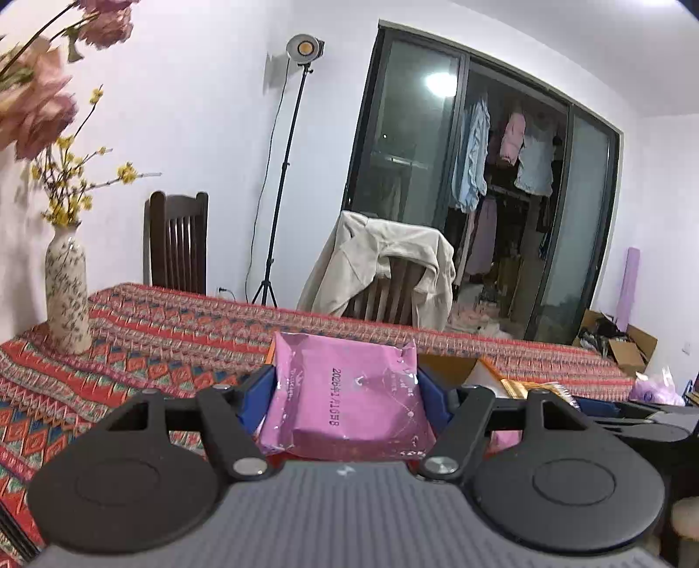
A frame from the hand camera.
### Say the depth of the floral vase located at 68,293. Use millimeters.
Maybe 332 millimeters.

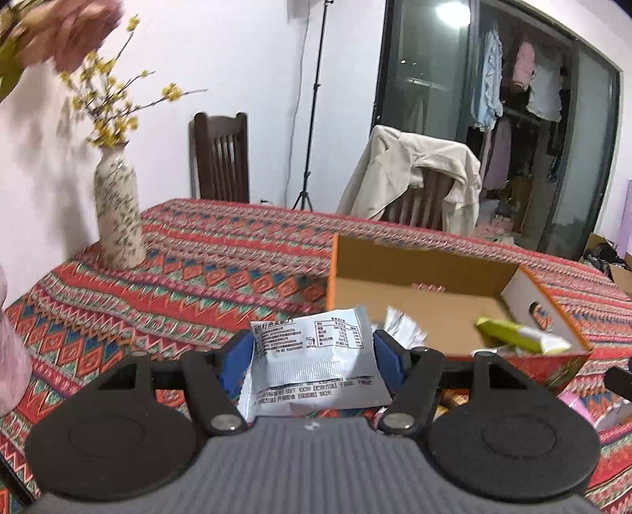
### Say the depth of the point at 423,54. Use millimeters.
Maybe 1583 millimeters.

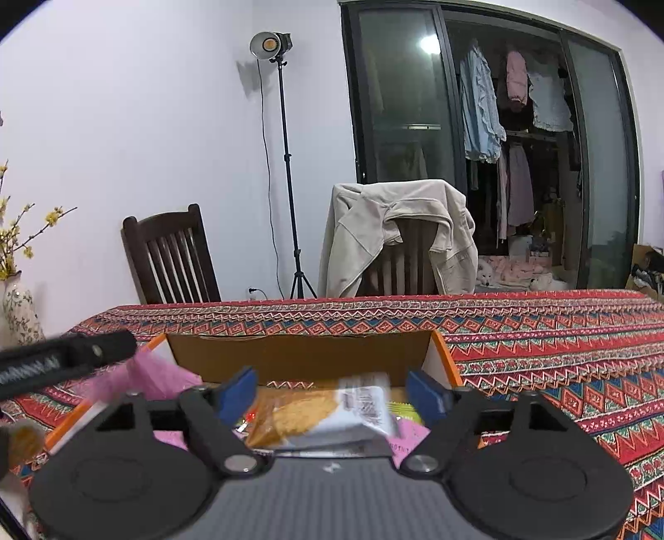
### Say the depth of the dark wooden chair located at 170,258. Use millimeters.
Maybe 924 millimeters.

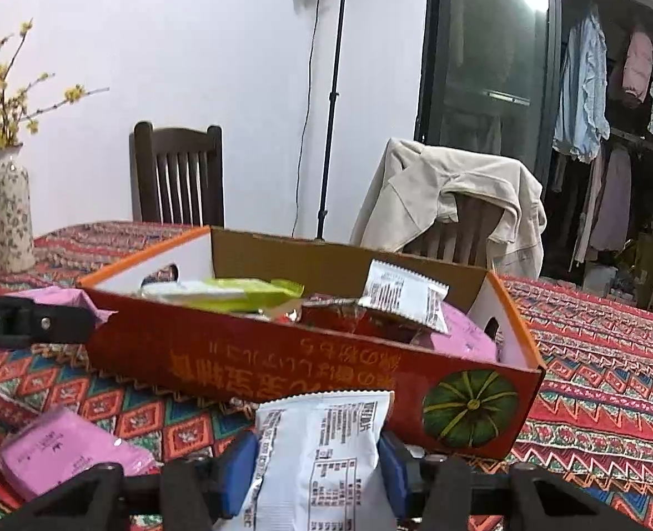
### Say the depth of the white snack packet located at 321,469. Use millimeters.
Maybe 115 millimeters.

